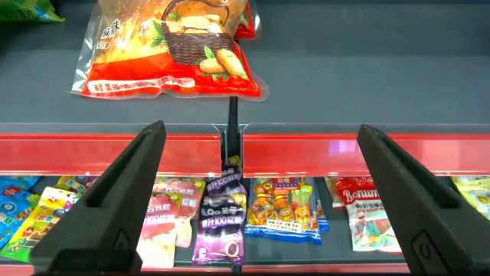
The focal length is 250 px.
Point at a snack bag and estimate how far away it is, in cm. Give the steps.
Location: (283, 215)
Edges: (250, 204), (316, 211)
Size in pixels = sqrt((316 - 250)**2 + (211 - 204)**2) = 66 px
Physical size ~ 15.2 cm
Depth = focal length * physical size / size in pixels = 250 * 15.2 / 66 = 57.6 cm
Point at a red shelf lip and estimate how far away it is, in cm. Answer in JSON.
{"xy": [281, 156], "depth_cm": 22.2}
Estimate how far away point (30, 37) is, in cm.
34.2
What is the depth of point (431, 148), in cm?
21.8
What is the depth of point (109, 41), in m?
0.26
